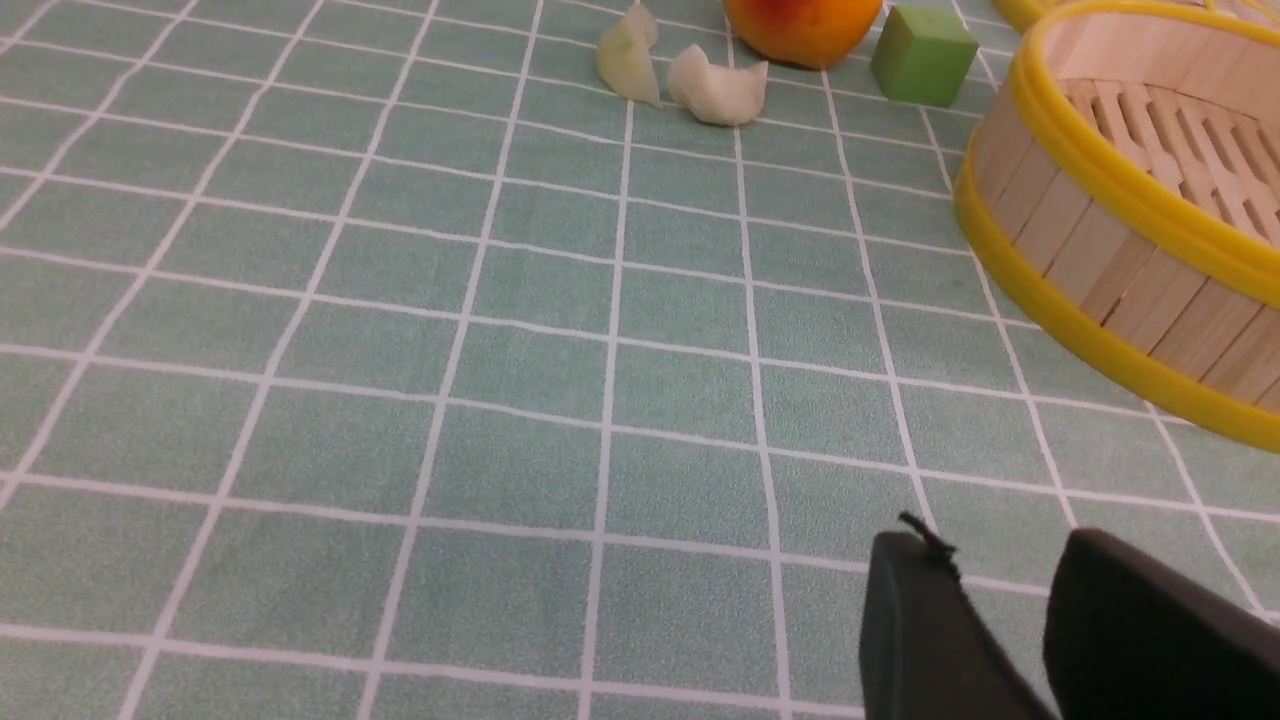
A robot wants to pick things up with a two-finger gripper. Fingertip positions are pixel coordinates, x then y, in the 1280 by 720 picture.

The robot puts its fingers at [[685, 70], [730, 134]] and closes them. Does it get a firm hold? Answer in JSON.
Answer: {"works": true}

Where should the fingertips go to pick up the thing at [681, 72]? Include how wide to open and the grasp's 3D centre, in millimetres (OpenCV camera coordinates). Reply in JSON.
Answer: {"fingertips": [[682, 122], [775, 83]], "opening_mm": 67, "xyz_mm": [39, -121, 407]}

